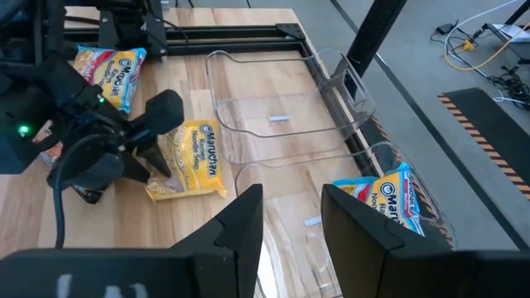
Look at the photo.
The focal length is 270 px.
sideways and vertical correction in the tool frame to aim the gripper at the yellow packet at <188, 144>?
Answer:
145 mm to the left, 85 mm down
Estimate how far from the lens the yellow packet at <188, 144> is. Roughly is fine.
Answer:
approximately 422 mm
